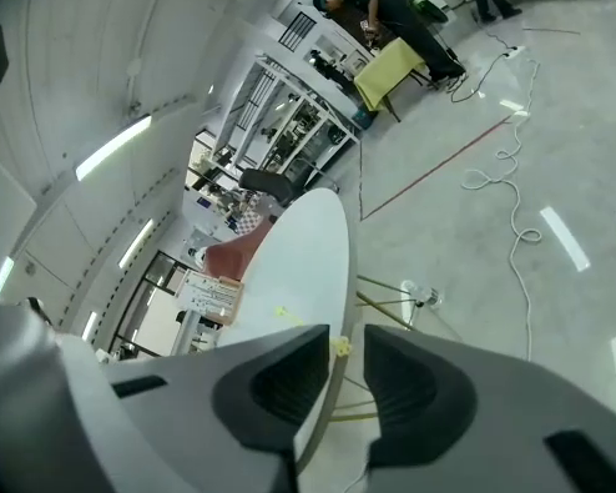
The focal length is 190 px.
Q1. Could you estimate how much farther the surface at (319,92) is from the camera than the surface at (388,182)?
A1. 36.2in

Q2. please estimate depth for the surface at (221,308)
A2. 14.9in

Q3. When you look at this picture and think about how far things are from the camera, which would you say is nearer, the surface at (188,327) or the surface at (452,85)?
A3. The surface at (188,327)

Q4. Check whether the distance from the camera to the surface at (399,252) is below 10in.
A4. No

